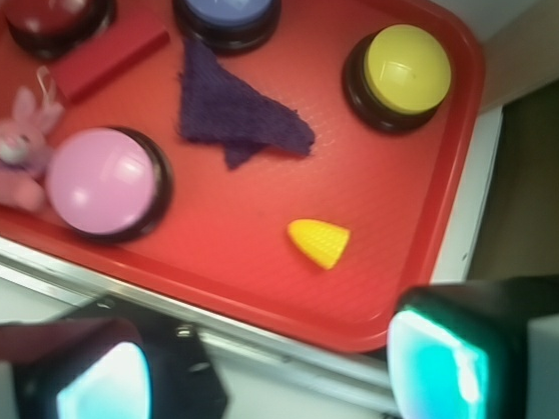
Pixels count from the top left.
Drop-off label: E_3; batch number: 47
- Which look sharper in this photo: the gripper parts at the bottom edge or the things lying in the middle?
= The things lying in the middle look sharper, while the gripper parts are blurry.
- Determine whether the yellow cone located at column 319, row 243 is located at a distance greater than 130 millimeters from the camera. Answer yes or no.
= yes
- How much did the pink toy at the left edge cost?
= The photo can't show what the toy cost, so I can't tell.
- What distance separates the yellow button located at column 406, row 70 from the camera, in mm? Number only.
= 241
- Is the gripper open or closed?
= It is open.
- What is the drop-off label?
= E_3
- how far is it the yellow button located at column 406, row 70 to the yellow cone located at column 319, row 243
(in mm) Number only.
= 142
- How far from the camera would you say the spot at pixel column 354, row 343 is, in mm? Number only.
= 246
